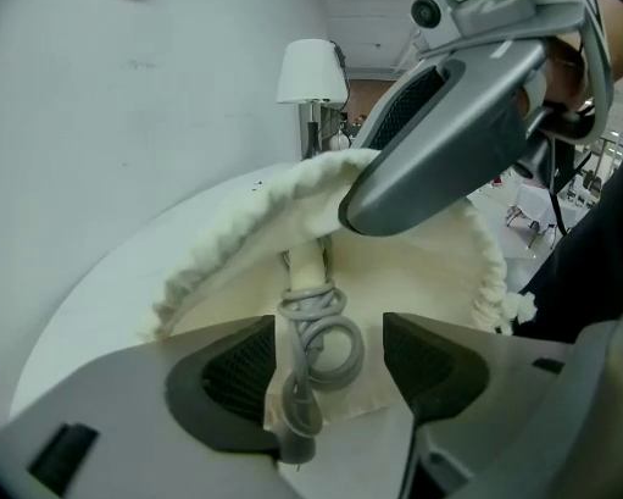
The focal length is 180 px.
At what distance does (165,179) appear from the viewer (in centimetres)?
33.2

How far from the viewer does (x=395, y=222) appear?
7.7cm

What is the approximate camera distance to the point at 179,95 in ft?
0.95

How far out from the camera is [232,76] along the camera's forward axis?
1.322 feet

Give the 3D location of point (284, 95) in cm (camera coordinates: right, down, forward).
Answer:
(-8.0, -39.8, 38.5)

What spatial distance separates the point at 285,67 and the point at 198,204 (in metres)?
0.41

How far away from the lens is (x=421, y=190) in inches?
2.40

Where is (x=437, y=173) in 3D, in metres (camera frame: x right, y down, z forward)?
(0.046, -0.027, 0.055)

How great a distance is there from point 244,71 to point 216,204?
0.51 metres

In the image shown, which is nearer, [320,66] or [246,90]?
[320,66]

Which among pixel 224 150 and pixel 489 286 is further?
pixel 224 150

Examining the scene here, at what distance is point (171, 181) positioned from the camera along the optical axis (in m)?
0.35

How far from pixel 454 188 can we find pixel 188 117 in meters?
0.53

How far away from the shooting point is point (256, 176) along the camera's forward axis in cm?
48.5

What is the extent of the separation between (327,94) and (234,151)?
335mm

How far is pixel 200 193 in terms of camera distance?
0.41 m

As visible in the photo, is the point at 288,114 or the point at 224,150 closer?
the point at 224,150
